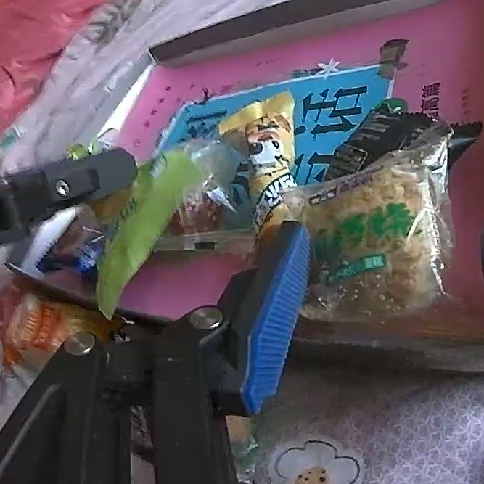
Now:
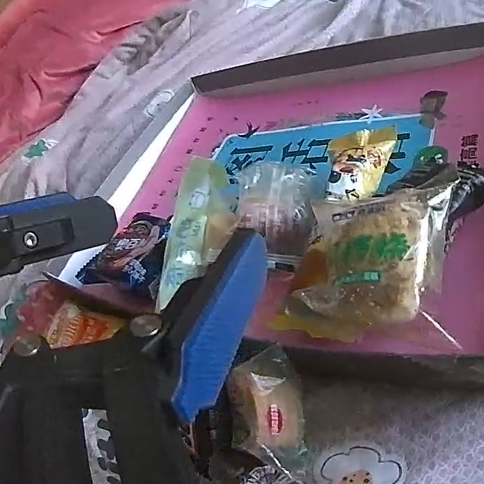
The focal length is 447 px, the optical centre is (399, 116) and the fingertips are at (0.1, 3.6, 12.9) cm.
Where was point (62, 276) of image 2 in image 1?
[23, 266]
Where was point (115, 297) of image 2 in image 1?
[70, 286]
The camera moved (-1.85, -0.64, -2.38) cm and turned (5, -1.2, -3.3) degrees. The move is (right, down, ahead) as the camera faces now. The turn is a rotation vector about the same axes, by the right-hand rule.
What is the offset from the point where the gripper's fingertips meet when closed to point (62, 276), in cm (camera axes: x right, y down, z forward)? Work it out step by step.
Same point in image 1: (23, 266)
Lens distortion: too large to triangulate
Depth ≈ 22.2 cm
Right of the camera ≈ -22.7 cm
Down from the camera ≈ 10.8 cm
Offset = (right, down, depth) − fingertips = (-22.7, 10.8, 22.2) − (0.1, 3.6, 12.9) = (-22.8, 7.2, 9.3) cm
Between the fingers? no
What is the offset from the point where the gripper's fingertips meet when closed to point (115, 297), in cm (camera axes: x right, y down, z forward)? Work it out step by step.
Same point in image 1: (70, 286)
Lens distortion: too large to triangulate
Depth ≈ 20.7 cm
Right of the camera ≈ -16.6 cm
Down from the camera ≈ 10.6 cm
Offset = (right, down, depth) − fingertips = (-16.6, 10.6, 20.7) − (0.1, 3.6, 12.9) = (-16.7, 7.0, 7.8) cm
Between the fingers? no
